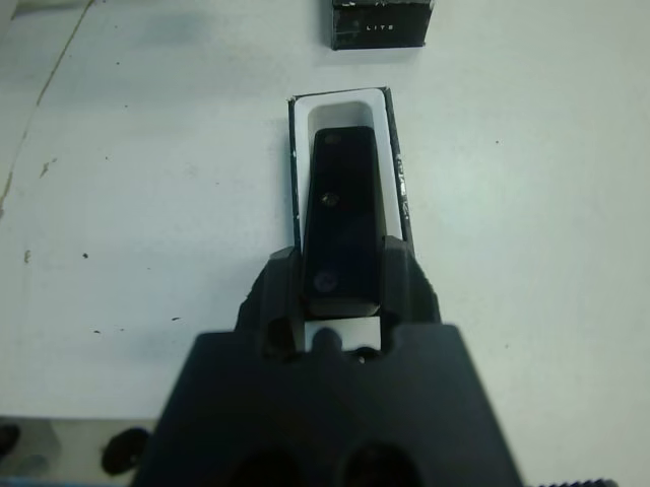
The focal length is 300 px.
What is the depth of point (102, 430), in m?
0.131
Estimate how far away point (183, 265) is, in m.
0.149
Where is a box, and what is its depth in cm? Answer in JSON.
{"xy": [364, 24], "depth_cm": 16.5}
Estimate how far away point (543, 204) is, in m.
0.154
